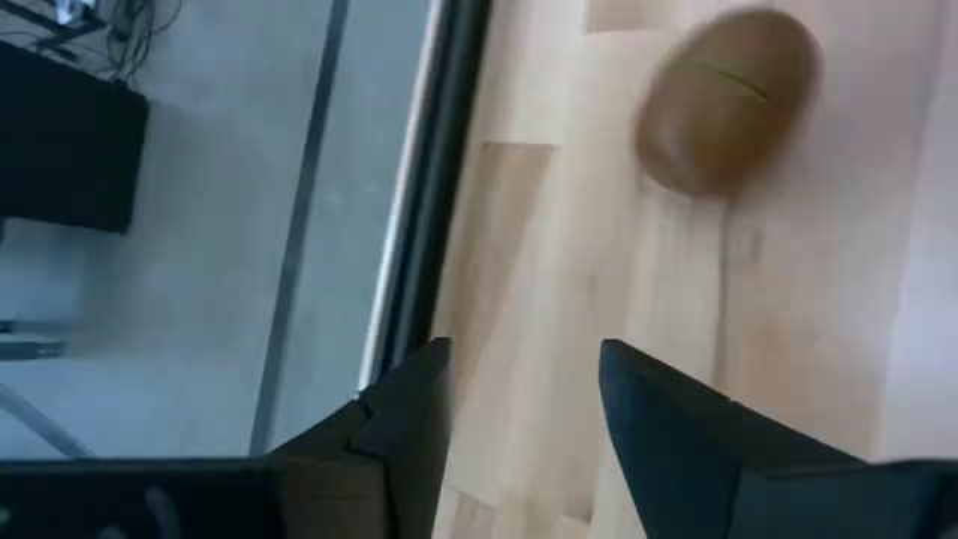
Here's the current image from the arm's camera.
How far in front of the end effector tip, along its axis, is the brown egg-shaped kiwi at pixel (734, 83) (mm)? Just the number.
65
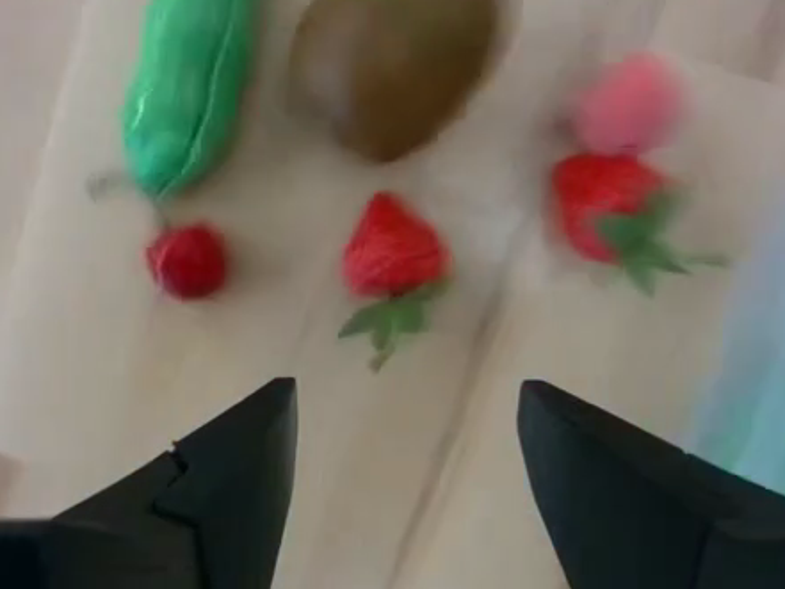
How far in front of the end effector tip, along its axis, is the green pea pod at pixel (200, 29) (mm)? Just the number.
87
